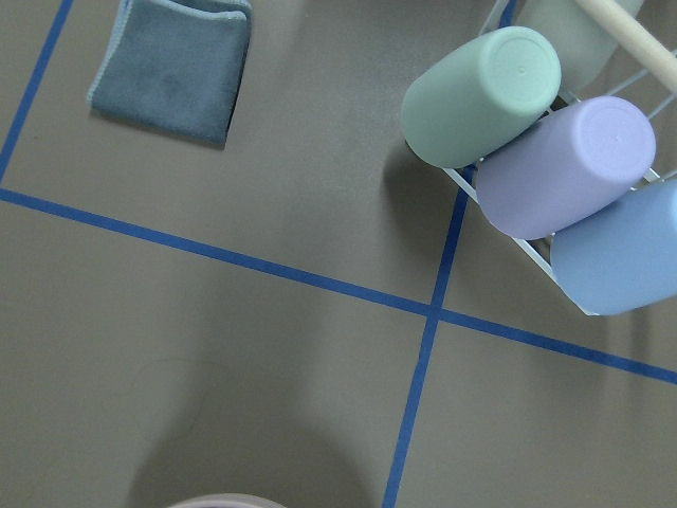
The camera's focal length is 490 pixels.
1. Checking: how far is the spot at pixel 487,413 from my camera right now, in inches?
16 in
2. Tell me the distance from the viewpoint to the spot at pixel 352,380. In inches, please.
16 in
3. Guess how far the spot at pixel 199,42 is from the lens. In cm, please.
44 cm
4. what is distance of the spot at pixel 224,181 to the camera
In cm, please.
43 cm
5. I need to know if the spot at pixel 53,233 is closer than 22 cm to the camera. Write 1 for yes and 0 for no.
0
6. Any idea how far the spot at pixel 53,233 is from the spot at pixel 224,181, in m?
0.15 m
